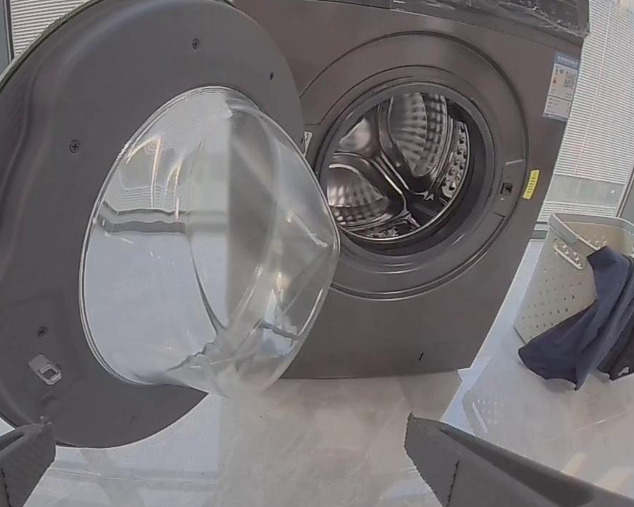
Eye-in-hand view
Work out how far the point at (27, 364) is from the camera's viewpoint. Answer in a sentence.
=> In this image, the depth of the point at (27, 364) is roughly 191 millimeters.
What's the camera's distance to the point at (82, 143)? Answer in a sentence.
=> The range from the camera to the point at (82, 143) is 186 millimeters.
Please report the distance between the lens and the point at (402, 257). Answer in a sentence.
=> Measured from the camera, the point at (402, 257) is 688 millimeters away.
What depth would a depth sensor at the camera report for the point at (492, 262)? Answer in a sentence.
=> The point at (492, 262) has a depth from the camera of 731 millimeters.
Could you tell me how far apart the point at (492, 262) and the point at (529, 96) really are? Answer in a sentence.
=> The point at (492, 262) and the point at (529, 96) sit about 312 millimeters from each other.
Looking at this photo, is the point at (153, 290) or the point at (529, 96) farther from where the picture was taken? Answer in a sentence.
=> Checking the point at (153, 290) against the point at (529, 96), the farther from the camera turns out to be the point at (529, 96).
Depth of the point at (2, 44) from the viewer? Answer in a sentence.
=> The distance from the camera to the point at (2, 44) comes out to 820 millimeters.
